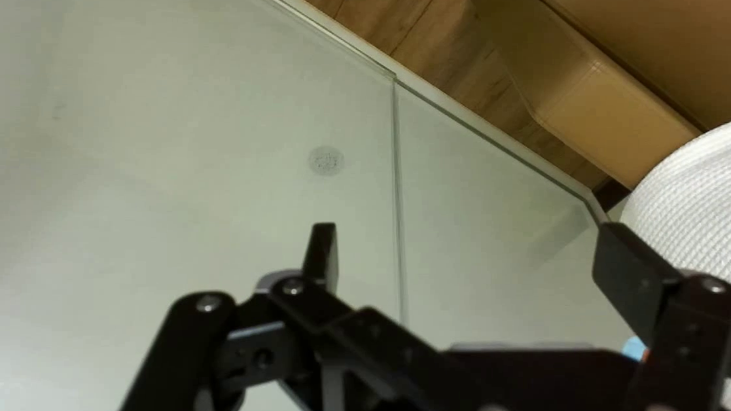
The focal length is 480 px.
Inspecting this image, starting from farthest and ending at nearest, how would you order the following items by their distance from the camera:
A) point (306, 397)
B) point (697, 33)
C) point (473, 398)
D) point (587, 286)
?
point (587, 286)
point (697, 33)
point (306, 397)
point (473, 398)

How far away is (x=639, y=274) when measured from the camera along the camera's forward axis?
0.13m

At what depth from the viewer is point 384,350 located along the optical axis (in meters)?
0.09

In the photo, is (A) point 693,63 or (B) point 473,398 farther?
(A) point 693,63

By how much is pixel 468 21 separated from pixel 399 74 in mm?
233

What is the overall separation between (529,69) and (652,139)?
0.19m

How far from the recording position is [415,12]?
1283 millimetres

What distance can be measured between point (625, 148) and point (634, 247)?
549 millimetres

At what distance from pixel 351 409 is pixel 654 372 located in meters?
0.06

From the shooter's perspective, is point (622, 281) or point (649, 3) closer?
point (622, 281)

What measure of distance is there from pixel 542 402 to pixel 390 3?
132.1cm

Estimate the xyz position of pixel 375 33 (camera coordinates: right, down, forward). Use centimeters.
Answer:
(2.9, -47.7, 132.1)

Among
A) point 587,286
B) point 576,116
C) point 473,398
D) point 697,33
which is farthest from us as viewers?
point 587,286

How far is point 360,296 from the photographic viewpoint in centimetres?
66.1

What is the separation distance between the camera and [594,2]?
77.3 cm

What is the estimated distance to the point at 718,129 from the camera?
0.60 metres

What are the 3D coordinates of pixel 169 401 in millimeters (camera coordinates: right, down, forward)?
(-33, 33, 83)

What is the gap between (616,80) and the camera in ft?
1.86

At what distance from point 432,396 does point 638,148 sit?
64.6 centimetres

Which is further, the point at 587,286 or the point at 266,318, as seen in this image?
the point at 587,286

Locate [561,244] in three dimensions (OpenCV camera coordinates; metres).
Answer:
(0.468, 0.093, 1.133)

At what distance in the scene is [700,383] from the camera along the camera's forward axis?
7.7 cm

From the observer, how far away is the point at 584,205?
1386 mm
